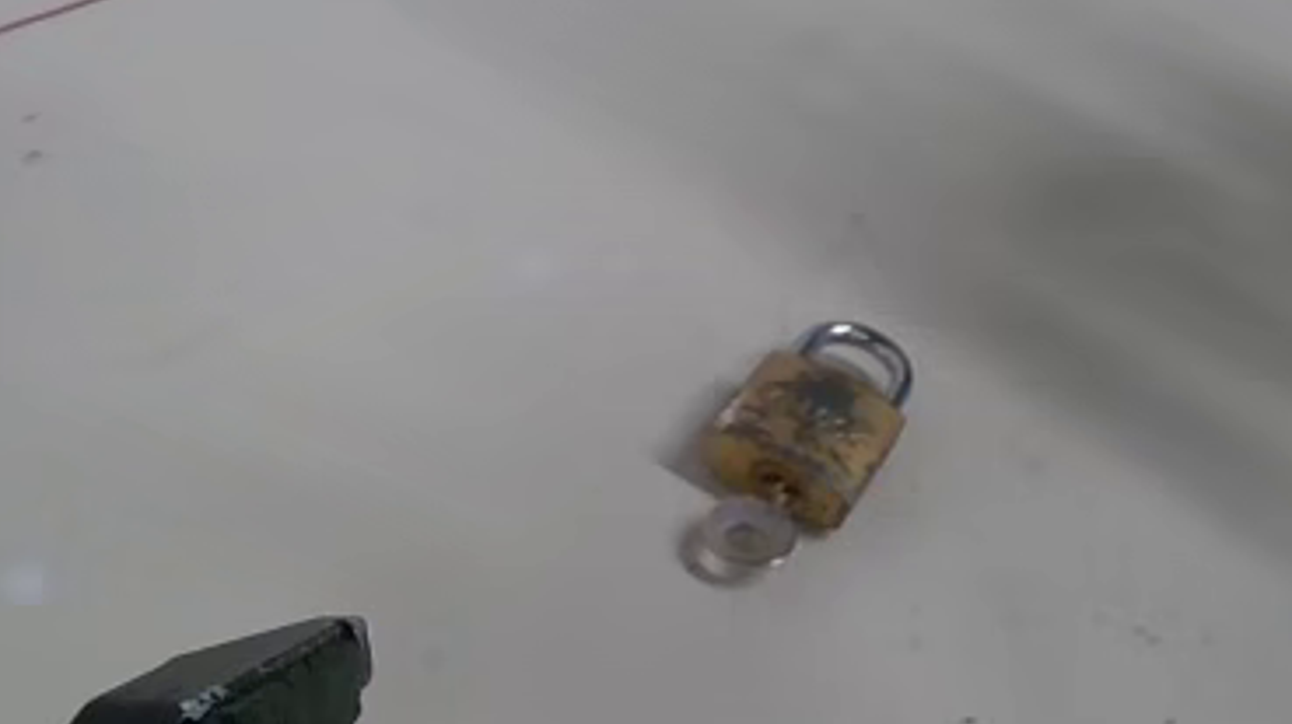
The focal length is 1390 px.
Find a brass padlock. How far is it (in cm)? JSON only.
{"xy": [803, 435], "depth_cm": 19.9}
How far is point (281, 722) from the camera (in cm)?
8.5
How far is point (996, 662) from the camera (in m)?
0.186
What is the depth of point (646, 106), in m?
0.253
